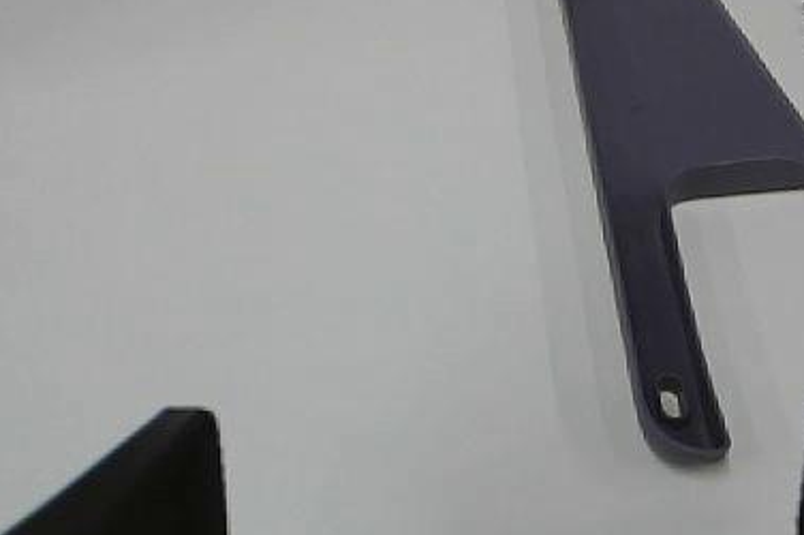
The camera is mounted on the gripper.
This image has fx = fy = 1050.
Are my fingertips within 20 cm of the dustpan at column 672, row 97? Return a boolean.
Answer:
False
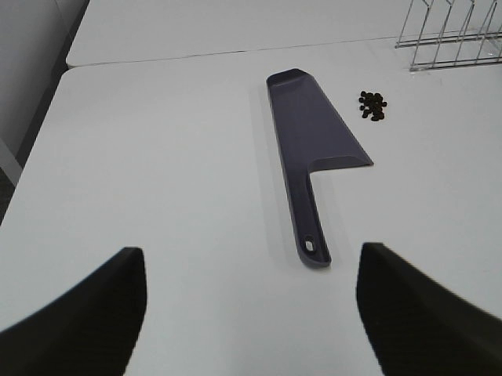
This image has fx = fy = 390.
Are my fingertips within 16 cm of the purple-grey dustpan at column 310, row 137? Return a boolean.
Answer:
False
